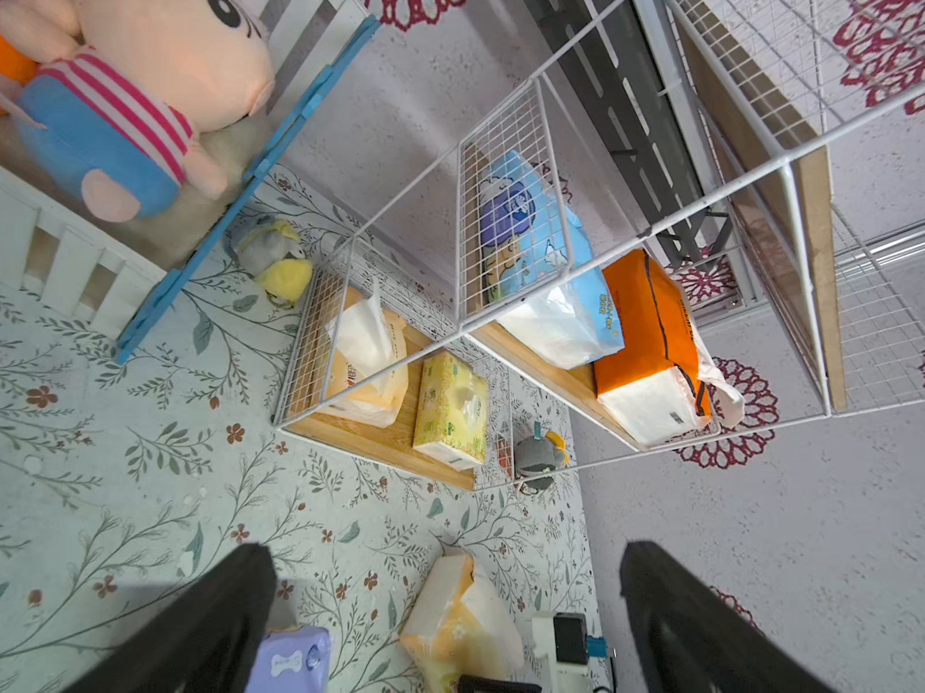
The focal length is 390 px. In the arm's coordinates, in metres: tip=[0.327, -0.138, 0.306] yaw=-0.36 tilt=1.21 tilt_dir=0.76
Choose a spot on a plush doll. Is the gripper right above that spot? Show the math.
Plush doll: at (166, 73)
Going straight down, the gripper lands at: (126, 582)
Offset right in the image ≈ -0.105 m (measured in the arm's xy plane; from this camera angle, the point appears right of the landing spot)
Offset up in the image ≈ 0.260 m
Image right, in the arm's axes = (cos(yaw), sin(yaw)) = (cos(-0.36), sin(-0.36)) = (0.936, -0.352)
Image up, in the arm's axes = (-sin(yaw), cos(yaw)) = (0.352, 0.936)
Move = offset right × image right + offset up × image up = -0.105 × (0.936, -0.352) + 0.260 × (0.352, 0.936) = (-0.007, 0.280) m
New position = tip + move = (0.327, -0.138) + (-0.007, 0.280) = (0.320, 0.142) m
Distance to move = √((-0.007)² + 0.280²) = 0.280 m
Lined up (within 0.02 m)? 0.280 ≥ 0.02, so no
